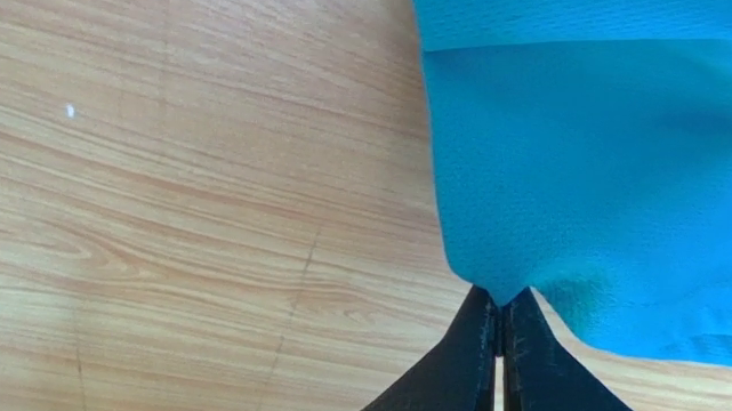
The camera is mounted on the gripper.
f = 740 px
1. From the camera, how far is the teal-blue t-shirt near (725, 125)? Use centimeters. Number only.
14.4
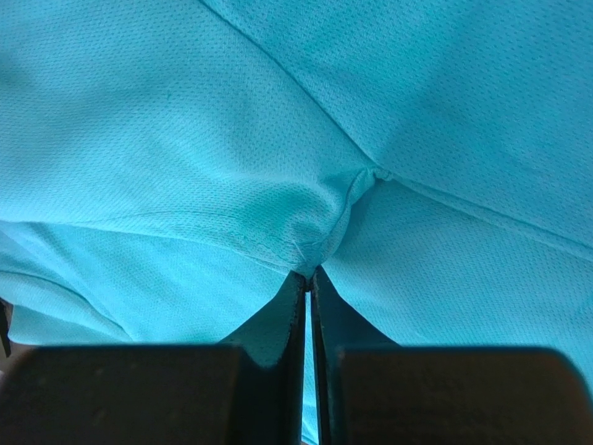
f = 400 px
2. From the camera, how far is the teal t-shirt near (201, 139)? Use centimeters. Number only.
13.2
